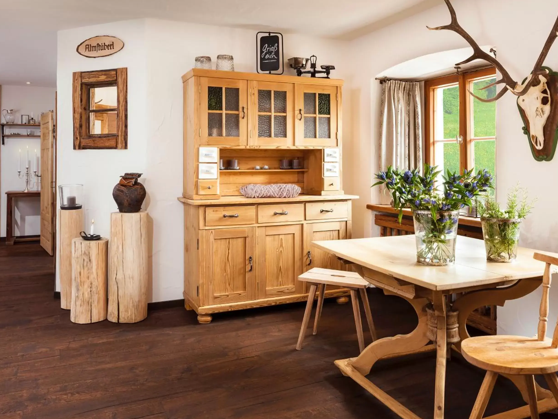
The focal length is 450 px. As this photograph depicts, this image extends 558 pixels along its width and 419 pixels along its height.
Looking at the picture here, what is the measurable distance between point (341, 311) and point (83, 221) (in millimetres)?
2473

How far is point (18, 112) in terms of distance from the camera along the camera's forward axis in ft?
24.1

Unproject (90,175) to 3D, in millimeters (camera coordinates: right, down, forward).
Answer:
(-1736, -312, 4050)

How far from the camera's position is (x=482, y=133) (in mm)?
3880

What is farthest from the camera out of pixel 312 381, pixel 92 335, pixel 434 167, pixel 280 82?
pixel 280 82

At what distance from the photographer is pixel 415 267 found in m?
2.21

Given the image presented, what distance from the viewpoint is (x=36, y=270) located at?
5.37m

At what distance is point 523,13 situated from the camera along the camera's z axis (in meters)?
2.97

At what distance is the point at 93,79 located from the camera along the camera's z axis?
396 cm

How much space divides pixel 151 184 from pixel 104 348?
1.47 meters

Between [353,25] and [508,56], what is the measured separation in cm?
154

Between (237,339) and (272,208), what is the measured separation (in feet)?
3.71

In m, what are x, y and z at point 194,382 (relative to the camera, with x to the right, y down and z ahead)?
(-0.50, 1.01, 2.63)

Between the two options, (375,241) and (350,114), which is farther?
(350,114)

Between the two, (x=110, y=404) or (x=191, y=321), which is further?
(x=191, y=321)

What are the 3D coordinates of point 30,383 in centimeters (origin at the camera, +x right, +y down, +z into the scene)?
(-145, 102, 257)

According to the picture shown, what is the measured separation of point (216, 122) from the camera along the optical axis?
12.3 ft

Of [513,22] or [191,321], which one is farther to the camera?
[191,321]

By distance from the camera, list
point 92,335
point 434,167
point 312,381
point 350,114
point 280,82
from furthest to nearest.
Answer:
point 350,114
point 280,82
point 92,335
point 312,381
point 434,167

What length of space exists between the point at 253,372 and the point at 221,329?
0.80 m

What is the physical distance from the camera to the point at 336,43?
4.65 meters

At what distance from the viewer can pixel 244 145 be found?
152 inches

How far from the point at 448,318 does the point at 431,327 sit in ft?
0.43
